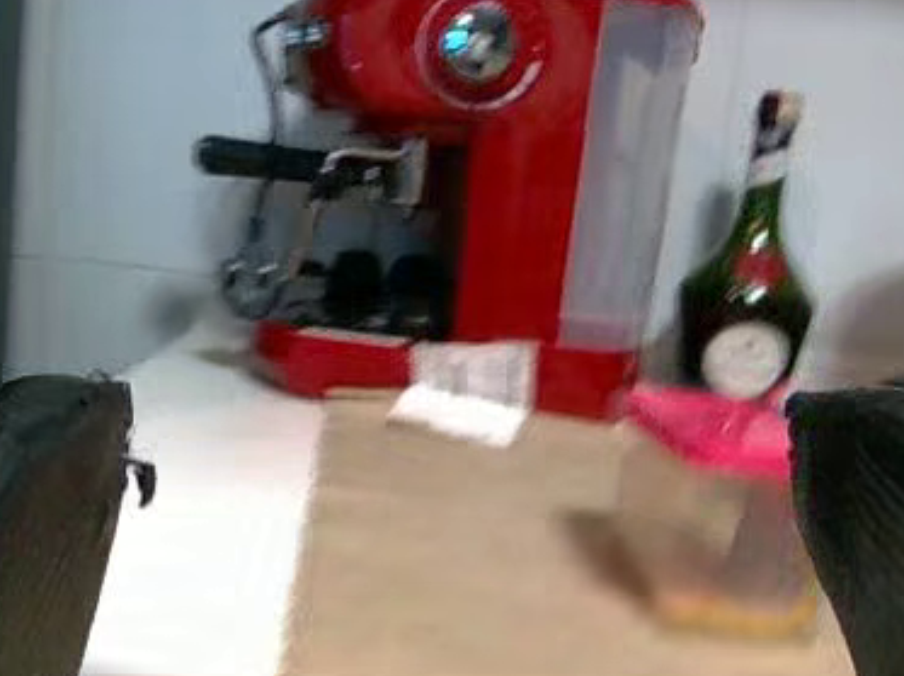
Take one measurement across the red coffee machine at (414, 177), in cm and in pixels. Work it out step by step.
Actual span ~ 32.2 cm
Edges: (203, 139), (663, 223)
Apparent span = sqrt((663 - 203)**2 + (223 - 139)**2) = 468 px
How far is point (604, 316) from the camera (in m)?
0.610
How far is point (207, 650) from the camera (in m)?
0.283
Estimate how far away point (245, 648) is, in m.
0.288
